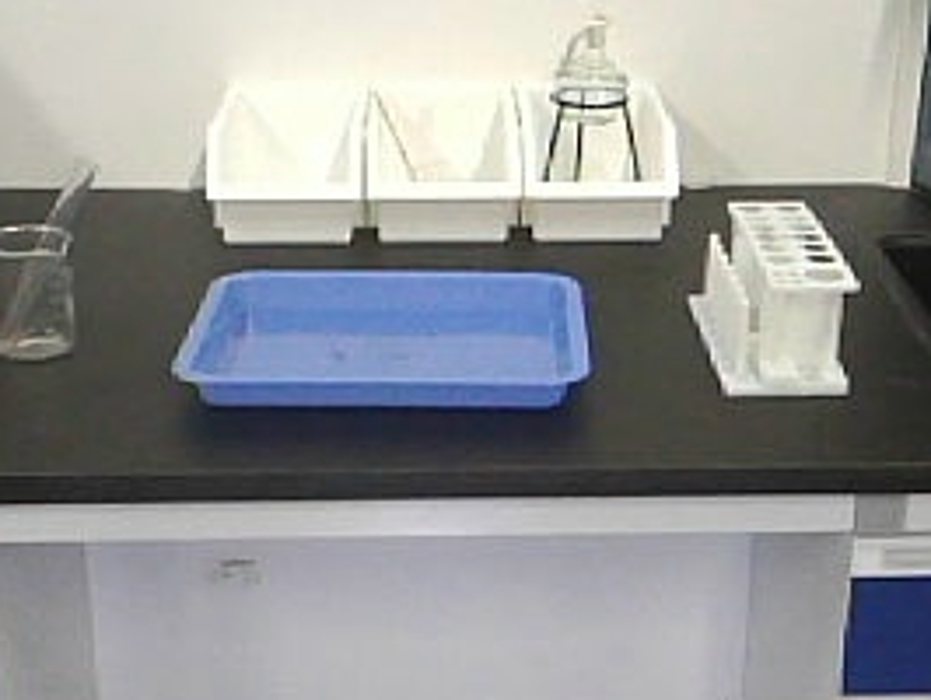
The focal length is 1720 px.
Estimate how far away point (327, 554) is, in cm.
172.5
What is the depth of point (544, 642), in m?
1.74
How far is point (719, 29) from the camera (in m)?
1.86
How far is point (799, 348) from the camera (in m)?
1.39
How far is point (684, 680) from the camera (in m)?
1.76
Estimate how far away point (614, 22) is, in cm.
182.8
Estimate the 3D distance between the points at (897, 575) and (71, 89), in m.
1.08
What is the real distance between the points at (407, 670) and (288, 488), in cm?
51.8
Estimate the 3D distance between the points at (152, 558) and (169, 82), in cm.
53.9
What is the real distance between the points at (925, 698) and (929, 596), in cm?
9.4
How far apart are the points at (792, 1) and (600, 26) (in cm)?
21.1
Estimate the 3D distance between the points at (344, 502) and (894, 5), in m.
0.93
